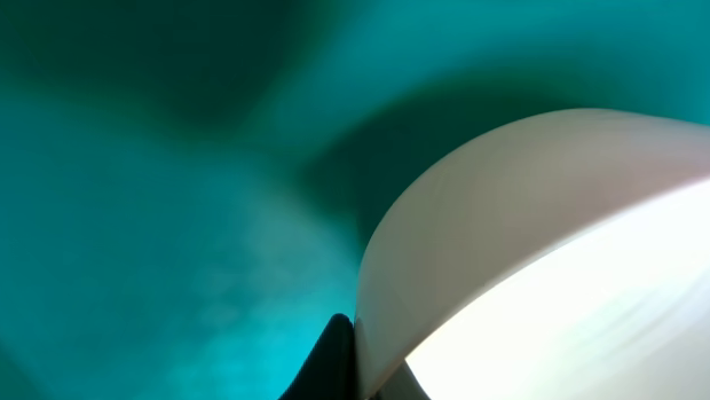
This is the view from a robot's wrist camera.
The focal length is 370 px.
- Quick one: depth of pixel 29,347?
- 0.124 m.
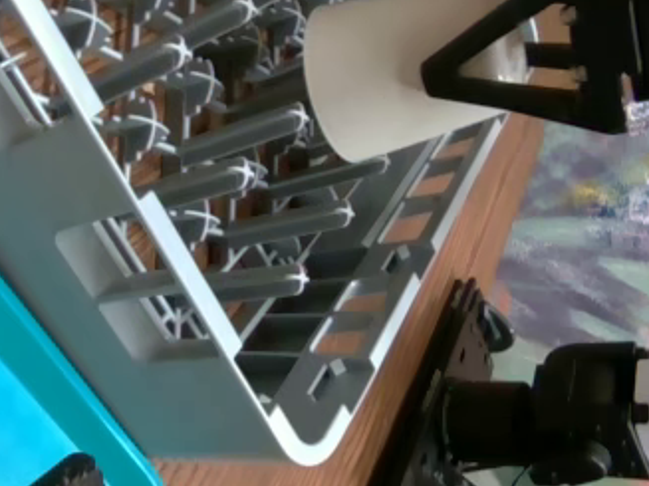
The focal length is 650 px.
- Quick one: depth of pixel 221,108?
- 0.372 m.
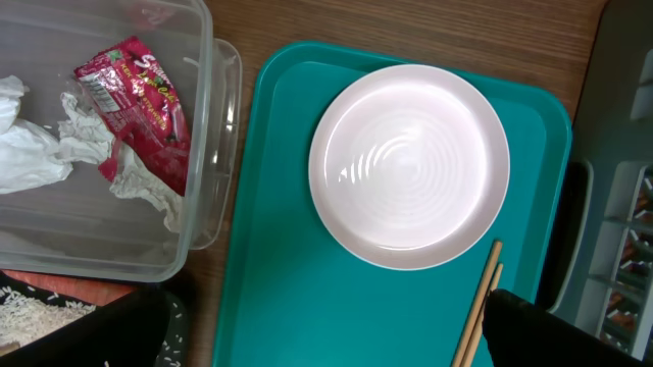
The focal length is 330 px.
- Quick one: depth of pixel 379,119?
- 0.310 m.
